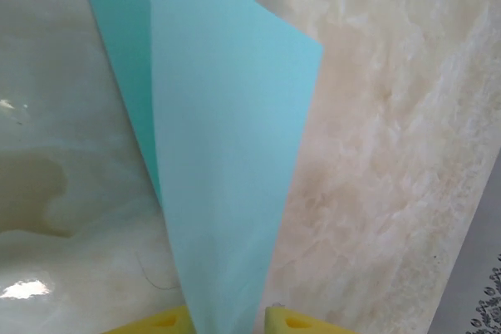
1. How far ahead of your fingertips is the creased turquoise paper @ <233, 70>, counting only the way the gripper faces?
Approx. 6.1 cm.
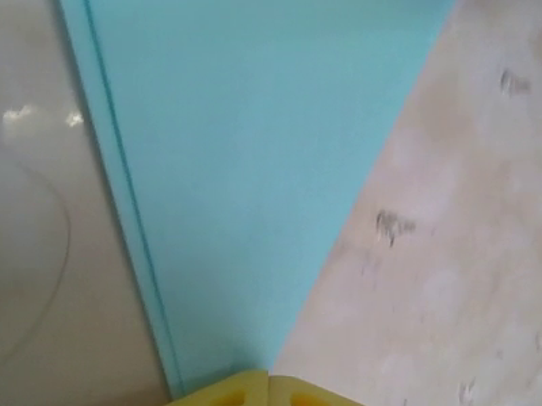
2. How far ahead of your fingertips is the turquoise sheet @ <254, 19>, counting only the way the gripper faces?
Approx. 2.2 cm.
